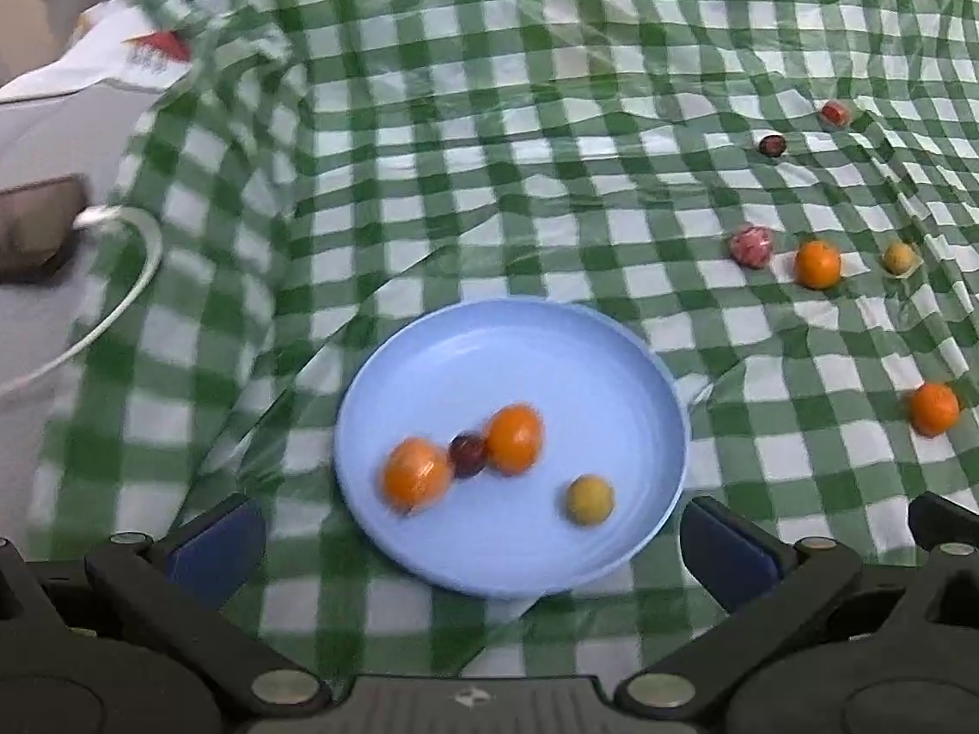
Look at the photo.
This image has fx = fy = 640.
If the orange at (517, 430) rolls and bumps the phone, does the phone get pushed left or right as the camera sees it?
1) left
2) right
1)

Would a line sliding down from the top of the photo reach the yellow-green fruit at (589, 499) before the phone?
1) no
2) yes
1)

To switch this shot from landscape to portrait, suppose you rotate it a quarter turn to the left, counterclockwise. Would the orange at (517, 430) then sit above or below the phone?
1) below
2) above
2)

